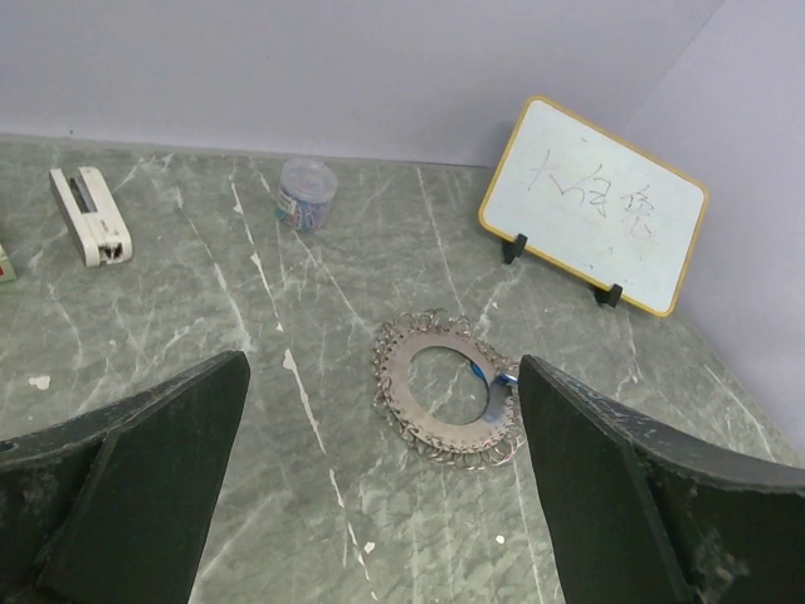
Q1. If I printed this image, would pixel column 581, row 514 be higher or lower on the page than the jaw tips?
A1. Lower.

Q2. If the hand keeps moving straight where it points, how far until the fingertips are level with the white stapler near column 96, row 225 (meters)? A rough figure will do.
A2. 0.23 m.

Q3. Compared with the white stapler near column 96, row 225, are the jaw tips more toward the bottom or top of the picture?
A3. Bottom.

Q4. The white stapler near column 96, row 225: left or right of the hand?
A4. Left.

